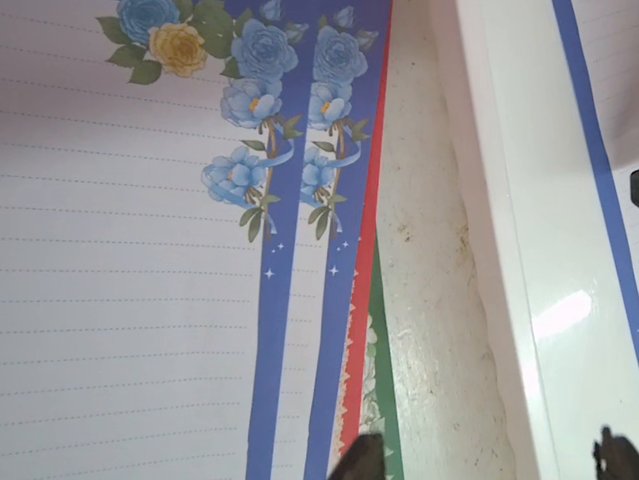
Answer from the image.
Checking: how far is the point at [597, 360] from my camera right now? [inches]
approximately 9.8 in
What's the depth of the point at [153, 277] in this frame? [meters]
approximately 0.214 m
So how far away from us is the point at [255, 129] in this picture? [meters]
approximately 0.209 m
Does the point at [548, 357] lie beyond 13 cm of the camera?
yes
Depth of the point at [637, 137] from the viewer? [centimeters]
approximately 23.1 cm
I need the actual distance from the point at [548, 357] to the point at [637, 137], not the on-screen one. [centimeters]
approximately 11.7 cm
